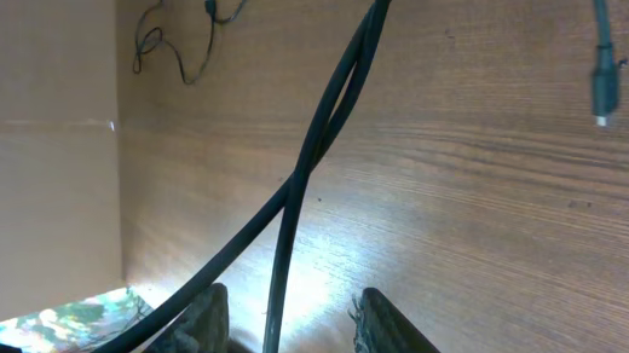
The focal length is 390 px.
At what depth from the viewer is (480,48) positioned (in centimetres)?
30.8

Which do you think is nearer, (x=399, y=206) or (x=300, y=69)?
(x=399, y=206)

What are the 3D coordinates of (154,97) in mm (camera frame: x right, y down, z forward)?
(-308, -152, 733)

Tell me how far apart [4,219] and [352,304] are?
743 millimetres

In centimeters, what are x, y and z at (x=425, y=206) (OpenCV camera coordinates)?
(9.8, 2.6, 35.5)

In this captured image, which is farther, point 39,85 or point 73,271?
point 73,271

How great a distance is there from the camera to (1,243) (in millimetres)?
762

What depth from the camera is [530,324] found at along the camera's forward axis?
0.304 m

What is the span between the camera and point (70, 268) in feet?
2.821

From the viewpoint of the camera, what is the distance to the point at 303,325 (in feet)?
1.604

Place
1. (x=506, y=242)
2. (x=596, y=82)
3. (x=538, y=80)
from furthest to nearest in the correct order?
(x=506, y=242)
(x=538, y=80)
(x=596, y=82)

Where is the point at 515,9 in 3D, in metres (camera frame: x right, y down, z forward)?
(0.147, -0.123, 0.287)

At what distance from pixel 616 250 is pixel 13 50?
0.954 metres

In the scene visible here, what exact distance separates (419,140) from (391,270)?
0.423 feet

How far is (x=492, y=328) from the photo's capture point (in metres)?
0.324

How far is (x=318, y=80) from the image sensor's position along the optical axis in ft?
1.415

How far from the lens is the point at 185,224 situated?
688 mm

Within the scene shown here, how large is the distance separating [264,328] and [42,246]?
1.904ft

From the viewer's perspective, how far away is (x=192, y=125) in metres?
0.636

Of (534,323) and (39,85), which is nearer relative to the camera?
(534,323)

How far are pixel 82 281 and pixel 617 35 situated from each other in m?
1.015

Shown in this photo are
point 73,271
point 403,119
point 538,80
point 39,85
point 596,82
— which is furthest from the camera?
point 73,271

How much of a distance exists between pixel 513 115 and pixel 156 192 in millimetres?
658
